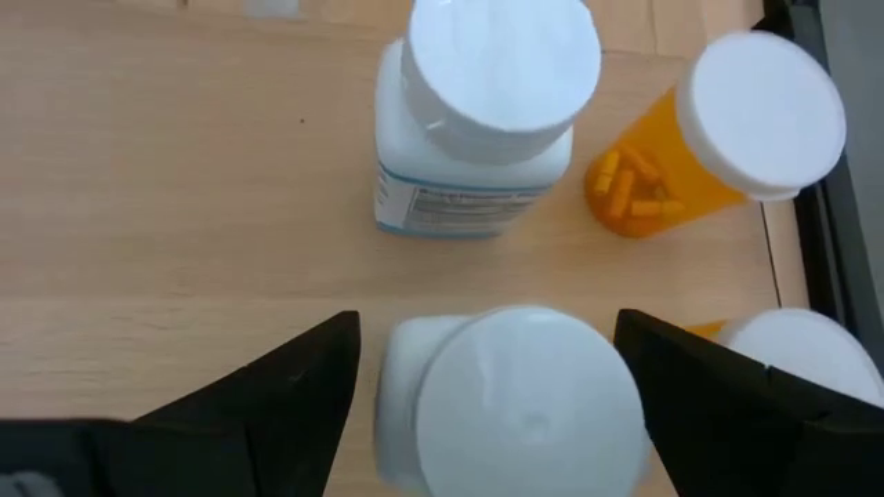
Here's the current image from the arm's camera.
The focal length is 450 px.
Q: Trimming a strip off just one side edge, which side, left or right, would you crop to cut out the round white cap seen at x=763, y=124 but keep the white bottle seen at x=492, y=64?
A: right
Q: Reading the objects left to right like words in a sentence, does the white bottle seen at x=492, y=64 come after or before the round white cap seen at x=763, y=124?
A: before
